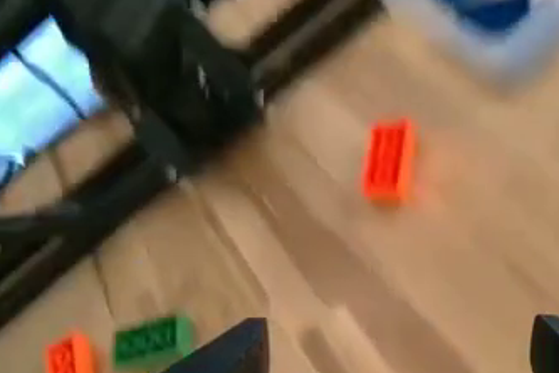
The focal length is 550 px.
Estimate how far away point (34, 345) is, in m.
0.514
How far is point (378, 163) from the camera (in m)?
0.437
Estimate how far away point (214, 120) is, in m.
0.509
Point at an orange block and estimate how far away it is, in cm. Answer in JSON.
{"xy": [69, 355], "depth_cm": 46.2}
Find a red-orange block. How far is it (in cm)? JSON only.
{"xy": [390, 153], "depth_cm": 43.6}
